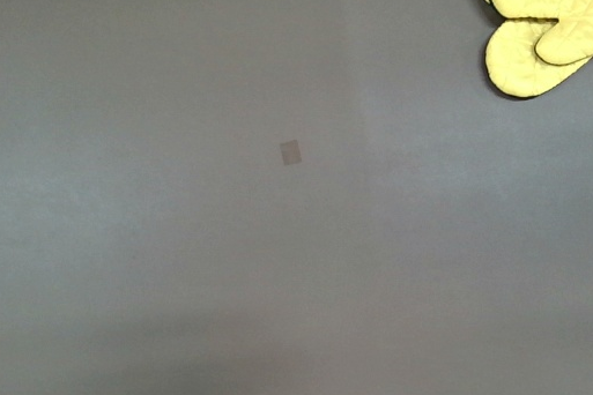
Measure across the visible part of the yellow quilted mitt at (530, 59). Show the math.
True size: about 10.1 cm
Endpoints: (499, 27), (555, 85)
Apparent size = sqrt((555 - 499)^2 + (85 - 27)^2) = 81 px
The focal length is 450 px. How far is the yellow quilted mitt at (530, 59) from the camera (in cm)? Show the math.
Depth = focal length * true size / apparent size = 450 * 10.1 / 81 = 56.1 cm
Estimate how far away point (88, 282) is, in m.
0.61
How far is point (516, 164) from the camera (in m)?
0.57
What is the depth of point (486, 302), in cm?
58.7
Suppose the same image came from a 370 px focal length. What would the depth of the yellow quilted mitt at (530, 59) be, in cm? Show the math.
Depth = focal length * true size / apparent size = 370 * 10.1 / 81 = 46.1 cm
